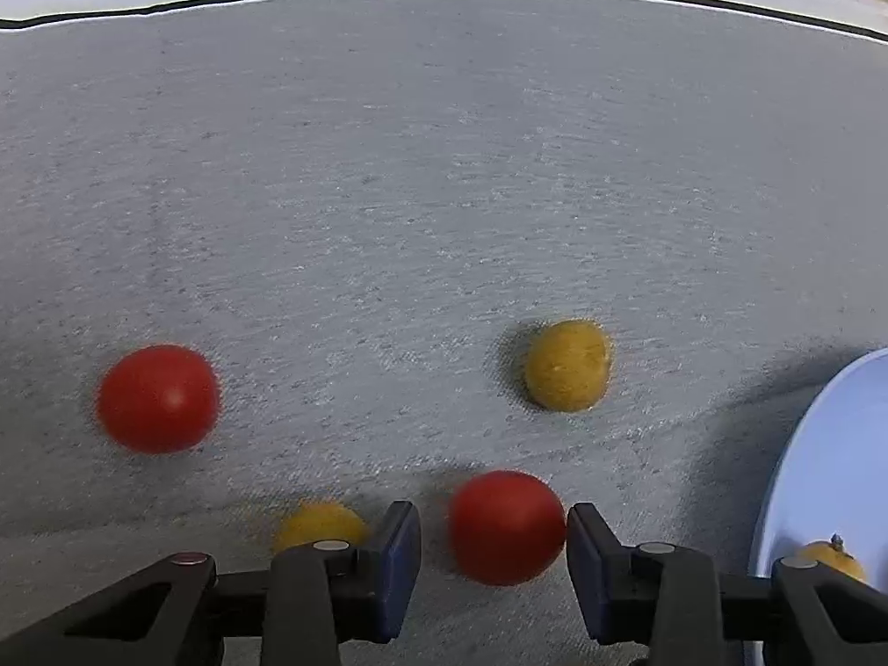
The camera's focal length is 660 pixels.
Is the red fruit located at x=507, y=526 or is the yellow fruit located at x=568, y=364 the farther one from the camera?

The yellow fruit.

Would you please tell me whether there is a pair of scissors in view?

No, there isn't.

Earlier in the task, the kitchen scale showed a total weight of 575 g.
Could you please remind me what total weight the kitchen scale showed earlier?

575 g

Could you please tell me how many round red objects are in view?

There are two round red objects.

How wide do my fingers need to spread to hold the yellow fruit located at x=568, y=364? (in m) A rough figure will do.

0.03 m.

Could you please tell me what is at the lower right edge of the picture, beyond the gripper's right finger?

It is a pale blue, rounded dish that is only partly in view.

